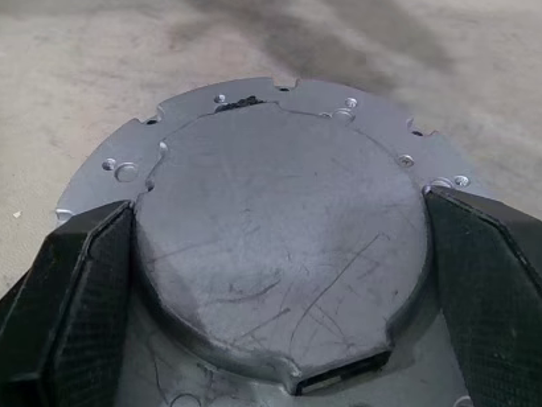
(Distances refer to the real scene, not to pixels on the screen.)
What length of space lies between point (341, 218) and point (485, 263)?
0.027 metres

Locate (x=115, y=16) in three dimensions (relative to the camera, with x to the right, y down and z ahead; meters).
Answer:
(-0.060, -0.073, 0.194)

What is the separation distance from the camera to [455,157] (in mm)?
115

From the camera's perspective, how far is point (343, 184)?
10.4cm

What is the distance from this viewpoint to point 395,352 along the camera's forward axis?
90mm

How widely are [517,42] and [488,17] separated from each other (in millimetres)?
16

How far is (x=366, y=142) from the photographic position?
4.37 inches

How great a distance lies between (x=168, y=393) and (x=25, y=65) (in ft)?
0.461

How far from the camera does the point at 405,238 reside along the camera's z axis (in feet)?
0.319

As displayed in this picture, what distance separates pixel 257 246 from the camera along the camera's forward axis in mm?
94

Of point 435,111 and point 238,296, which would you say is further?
point 435,111

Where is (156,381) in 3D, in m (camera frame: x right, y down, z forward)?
(-0.019, 0.030, 0.087)

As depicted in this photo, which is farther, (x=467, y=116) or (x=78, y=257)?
(x=467, y=116)

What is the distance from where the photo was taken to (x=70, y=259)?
7.4 centimetres

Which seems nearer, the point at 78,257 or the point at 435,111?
the point at 78,257

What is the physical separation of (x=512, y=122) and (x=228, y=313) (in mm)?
126

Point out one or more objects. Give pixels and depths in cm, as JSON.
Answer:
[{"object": "lid", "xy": [279, 243], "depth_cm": 9.5}]

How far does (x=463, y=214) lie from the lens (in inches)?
3.49
